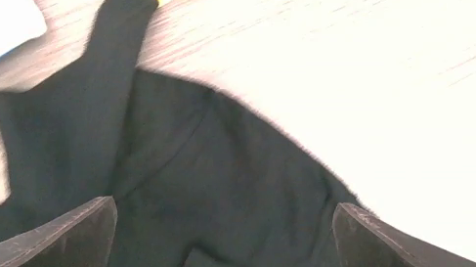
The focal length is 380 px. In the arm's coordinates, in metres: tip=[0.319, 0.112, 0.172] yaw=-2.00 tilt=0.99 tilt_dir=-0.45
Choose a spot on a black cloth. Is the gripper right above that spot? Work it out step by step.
Black cloth: pixel (202, 176)
Where the gripper would land: (220, 212)
Gap right in the image ≈ -0.013 m
Gap up in the image ≈ 0.027 m
Image right, in the arm's axes = (cos(yaw), sin(yaw)) = (cos(-2.00), sin(-2.00)) = (-0.416, -0.909)
Image up, in the arm's axes = (-sin(yaw), cos(yaw)) = (0.909, -0.416)
Move = gap right × image right + gap up × image up = -0.013 × (-0.416, -0.909) + 0.027 × (0.909, -0.416) = (0.030, 0.001) m
Target = tip + move = (0.319, 0.112) + (0.030, 0.001) = (0.349, 0.113) m
Length of the move = √(0.030² + 0.001²) = 0.030 m
Lined up (within 0.02 m)? 0.030 ≥ 0.02, so no
